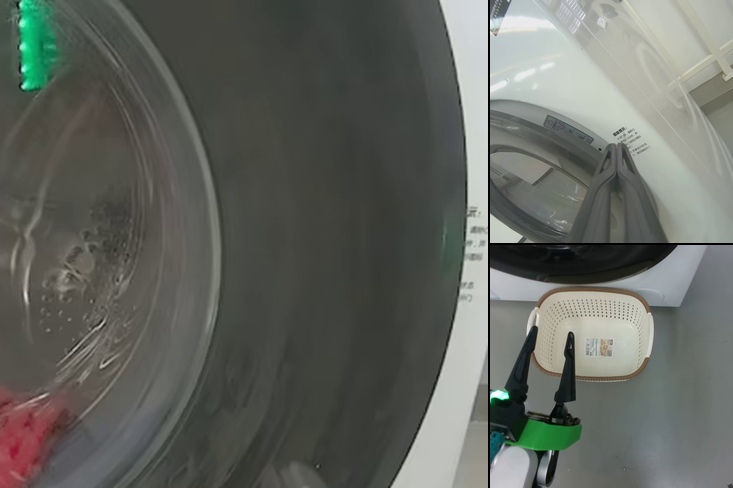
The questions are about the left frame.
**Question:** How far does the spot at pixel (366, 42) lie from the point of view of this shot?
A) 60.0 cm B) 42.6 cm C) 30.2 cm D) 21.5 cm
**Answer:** C

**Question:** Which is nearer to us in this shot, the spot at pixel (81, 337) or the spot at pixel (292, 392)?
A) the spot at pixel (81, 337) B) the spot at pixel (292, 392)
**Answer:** B

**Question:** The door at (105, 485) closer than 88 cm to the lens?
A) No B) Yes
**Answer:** B

